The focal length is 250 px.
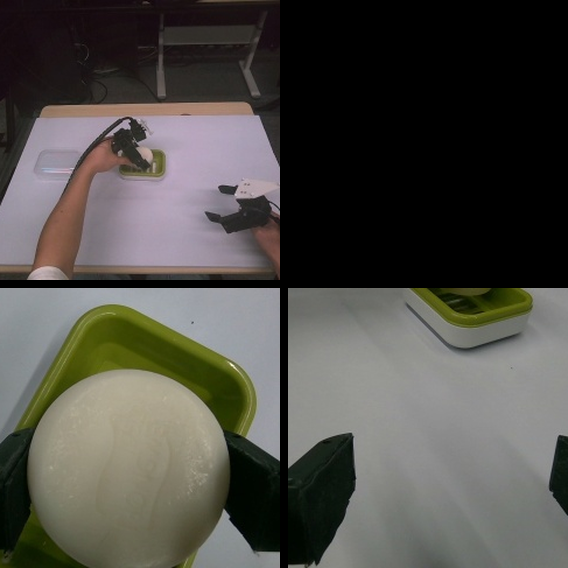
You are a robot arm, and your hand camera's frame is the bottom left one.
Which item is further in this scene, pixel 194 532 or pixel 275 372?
pixel 275 372

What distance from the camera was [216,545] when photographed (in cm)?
15.2

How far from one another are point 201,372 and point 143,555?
0.308ft

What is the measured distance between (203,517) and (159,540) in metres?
0.015

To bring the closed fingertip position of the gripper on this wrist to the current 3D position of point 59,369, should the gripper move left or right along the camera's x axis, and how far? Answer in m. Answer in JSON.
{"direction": "left", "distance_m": 0.028}

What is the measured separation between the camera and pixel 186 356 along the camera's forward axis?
12.9cm

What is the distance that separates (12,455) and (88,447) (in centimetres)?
2.2

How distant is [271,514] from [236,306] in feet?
0.490

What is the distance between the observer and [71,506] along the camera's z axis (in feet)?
0.230

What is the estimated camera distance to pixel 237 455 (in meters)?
0.086

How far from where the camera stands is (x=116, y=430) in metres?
0.073

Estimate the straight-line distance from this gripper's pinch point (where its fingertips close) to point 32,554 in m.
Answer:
0.073

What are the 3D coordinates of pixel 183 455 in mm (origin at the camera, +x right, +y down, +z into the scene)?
(12, 8, 76)

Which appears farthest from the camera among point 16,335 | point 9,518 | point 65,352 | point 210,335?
point 210,335

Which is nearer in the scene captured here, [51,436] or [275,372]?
[51,436]

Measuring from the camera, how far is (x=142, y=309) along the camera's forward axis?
162mm

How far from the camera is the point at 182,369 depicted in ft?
0.447

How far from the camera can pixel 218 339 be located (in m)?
0.171

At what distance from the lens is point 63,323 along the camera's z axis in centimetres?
14.9

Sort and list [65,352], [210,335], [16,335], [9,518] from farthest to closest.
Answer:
1. [210,335]
2. [16,335]
3. [65,352]
4. [9,518]

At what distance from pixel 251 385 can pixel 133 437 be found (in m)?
0.082

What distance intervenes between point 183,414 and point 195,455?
0.040 ft

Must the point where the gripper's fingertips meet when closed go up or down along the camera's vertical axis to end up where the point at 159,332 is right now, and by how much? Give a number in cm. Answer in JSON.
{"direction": "up", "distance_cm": 5.2}

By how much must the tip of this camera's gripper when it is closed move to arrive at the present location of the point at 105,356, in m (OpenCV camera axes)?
(-0.011, -0.046, 0.025)

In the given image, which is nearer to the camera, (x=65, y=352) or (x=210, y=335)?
(x=65, y=352)

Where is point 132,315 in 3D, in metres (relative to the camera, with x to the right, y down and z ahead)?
(-0.004, -0.054, 0.122)

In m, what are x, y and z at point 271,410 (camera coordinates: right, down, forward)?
(0.081, -0.011, 0.172)
